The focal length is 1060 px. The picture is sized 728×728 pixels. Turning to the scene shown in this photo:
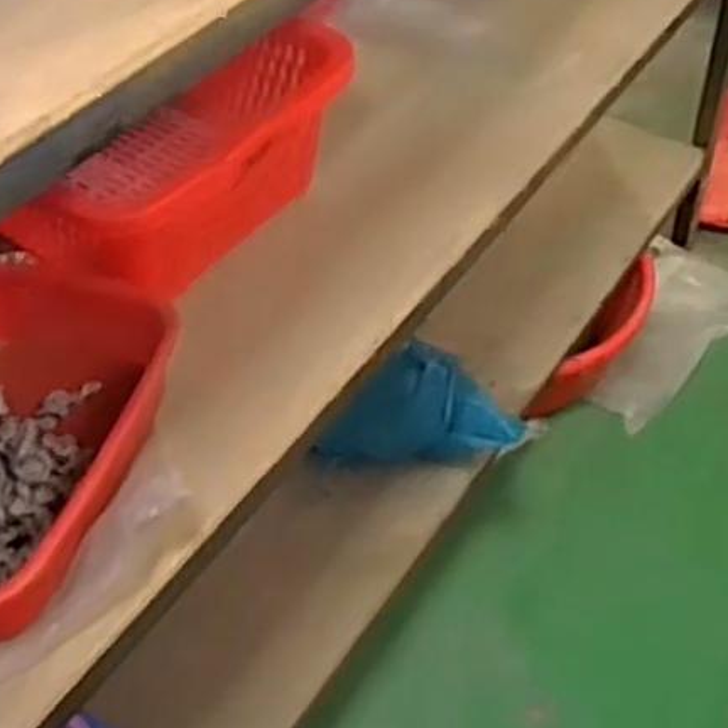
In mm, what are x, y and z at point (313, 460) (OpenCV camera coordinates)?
(-60, 107, 1236)

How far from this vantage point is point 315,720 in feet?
4.08

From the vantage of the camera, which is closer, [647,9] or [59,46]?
[59,46]

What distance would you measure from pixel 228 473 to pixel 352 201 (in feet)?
1.06

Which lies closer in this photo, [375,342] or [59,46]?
[59,46]

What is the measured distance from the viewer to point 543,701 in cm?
129.0

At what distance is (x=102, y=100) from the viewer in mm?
485

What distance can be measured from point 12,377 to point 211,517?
0.22 meters

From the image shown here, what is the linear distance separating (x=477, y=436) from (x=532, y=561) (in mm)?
268

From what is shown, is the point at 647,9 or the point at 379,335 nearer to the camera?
the point at 379,335

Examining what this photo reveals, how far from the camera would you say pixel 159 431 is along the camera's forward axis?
2.563 ft

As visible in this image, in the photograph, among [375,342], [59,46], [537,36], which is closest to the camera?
[59,46]

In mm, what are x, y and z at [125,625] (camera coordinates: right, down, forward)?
(-157, 170, 709)

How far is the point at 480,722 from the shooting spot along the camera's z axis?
1.28 m

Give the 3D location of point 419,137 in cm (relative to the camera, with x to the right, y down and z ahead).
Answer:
(5.6, -23.1, 106.9)

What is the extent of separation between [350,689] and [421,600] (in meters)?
0.15

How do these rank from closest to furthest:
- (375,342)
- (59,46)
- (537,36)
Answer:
1. (59,46)
2. (375,342)
3. (537,36)

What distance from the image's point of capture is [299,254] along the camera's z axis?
0.93 m

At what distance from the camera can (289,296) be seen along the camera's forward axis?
2.937 feet

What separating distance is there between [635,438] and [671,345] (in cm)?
22.4

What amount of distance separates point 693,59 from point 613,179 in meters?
0.52

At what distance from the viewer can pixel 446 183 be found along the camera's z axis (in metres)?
1.02

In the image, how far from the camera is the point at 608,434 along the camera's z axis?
150.3 cm
